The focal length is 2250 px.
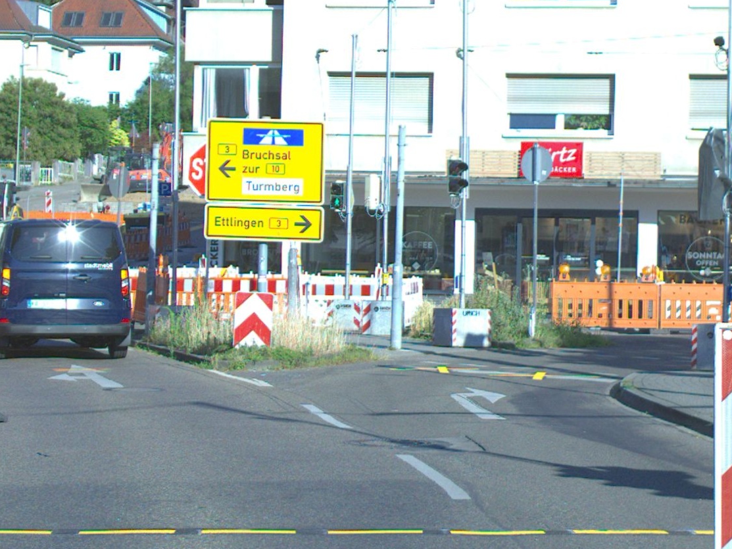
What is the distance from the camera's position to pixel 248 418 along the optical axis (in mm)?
20973

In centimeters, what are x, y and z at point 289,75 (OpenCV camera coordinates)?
(-194, -503, 5733)

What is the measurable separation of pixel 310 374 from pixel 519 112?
24.8 meters

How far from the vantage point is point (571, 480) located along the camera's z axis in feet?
49.8

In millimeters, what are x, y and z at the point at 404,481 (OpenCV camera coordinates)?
(254, 1363, 14931)

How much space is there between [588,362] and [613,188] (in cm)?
2057

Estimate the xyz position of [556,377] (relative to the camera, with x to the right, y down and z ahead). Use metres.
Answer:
(2.43, 1.29, 28.67)

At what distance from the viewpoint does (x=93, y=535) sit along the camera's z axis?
474 inches

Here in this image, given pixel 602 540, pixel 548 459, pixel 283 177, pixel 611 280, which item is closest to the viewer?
pixel 602 540

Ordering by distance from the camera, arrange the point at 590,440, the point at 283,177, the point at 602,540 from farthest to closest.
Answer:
1. the point at 283,177
2. the point at 590,440
3. the point at 602,540

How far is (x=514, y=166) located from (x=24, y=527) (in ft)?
127

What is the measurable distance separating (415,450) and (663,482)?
9.79 feet

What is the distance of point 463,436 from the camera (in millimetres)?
19064

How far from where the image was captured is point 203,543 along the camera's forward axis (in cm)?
1187

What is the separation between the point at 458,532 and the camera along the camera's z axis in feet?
40.4

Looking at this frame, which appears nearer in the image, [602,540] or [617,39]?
[602,540]

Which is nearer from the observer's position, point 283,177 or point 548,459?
point 548,459

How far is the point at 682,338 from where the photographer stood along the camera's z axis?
1595 inches

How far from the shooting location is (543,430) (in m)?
19.3

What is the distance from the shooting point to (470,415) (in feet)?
70.6

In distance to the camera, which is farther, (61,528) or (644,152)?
(644,152)

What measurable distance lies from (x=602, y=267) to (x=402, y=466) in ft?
126

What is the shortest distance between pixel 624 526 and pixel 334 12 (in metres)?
41.0
